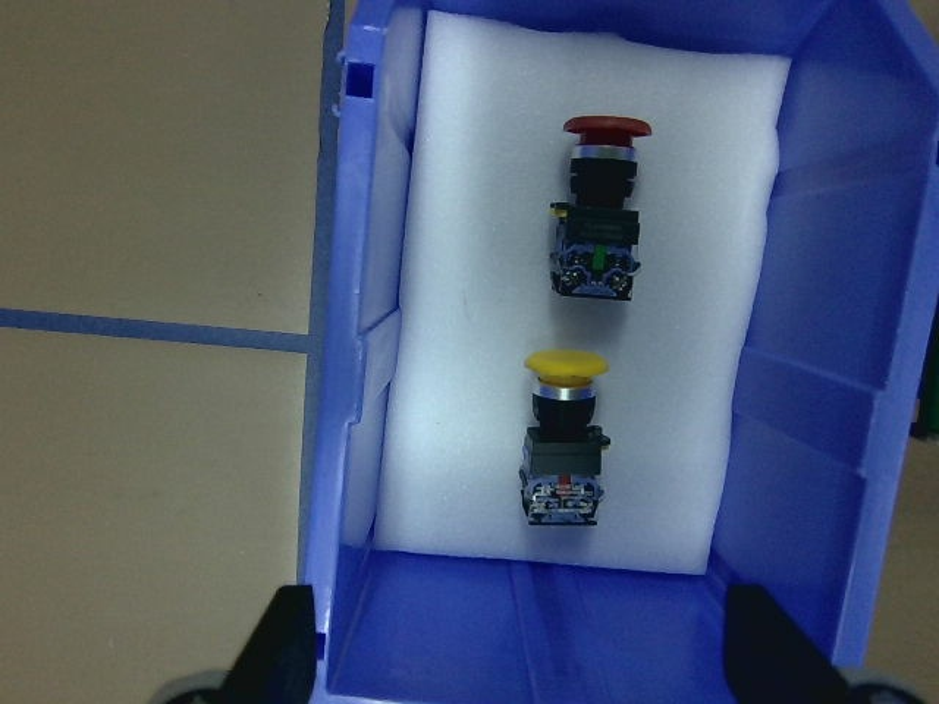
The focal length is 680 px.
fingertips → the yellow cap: 14.9 cm.
